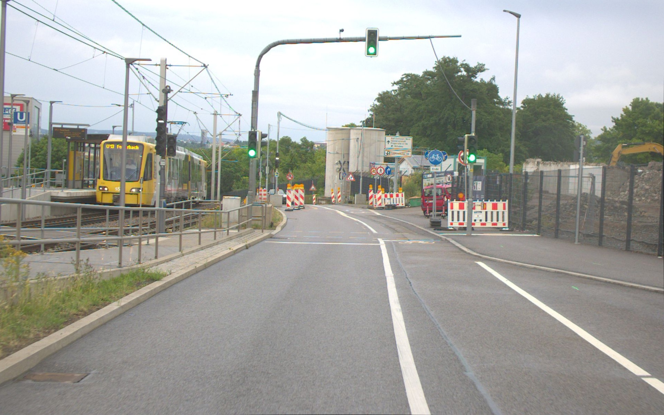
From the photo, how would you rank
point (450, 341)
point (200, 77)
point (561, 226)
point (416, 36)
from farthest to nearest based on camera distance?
point (200, 77)
point (416, 36)
point (561, 226)
point (450, 341)

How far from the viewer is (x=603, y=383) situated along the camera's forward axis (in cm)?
917

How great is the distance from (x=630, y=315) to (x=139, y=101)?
16.9 m

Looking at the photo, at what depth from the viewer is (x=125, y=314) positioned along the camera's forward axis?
43.7 ft

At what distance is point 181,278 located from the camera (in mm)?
17678

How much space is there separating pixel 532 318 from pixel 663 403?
17.3ft

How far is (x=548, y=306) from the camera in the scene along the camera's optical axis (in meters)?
15.0

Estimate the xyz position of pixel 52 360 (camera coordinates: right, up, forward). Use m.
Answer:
(-2.37, -1.34, 10.12)

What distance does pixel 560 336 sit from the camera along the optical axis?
12151 millimetres

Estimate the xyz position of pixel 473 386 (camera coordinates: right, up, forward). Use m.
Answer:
(1.08, -1.37, 8.93)

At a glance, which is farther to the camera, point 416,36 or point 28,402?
point 416,36

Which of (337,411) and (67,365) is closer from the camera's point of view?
(337,411)

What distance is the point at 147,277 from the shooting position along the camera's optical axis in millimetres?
17056

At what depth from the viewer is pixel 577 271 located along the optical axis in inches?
812

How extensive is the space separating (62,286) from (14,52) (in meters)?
7.07

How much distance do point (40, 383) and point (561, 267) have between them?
14.2 meters

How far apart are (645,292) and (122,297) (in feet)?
25.6

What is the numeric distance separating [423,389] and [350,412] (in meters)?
1.03

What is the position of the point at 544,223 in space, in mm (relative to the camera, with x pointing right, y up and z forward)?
(7117, -651, 39241)

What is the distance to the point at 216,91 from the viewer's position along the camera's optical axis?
184 ft

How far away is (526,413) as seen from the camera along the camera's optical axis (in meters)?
7.84

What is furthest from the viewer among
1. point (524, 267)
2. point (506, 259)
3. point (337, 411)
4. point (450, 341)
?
point (506, 259)

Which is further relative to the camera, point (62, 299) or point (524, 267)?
point (524, 267)
